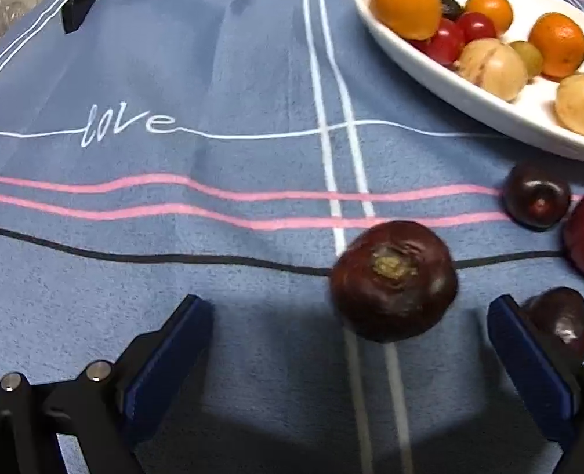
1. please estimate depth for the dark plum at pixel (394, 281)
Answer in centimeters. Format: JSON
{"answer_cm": 10.8}
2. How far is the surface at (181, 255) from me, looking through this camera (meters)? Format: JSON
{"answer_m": 0.131}
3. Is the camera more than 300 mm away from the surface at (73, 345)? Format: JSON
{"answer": false}
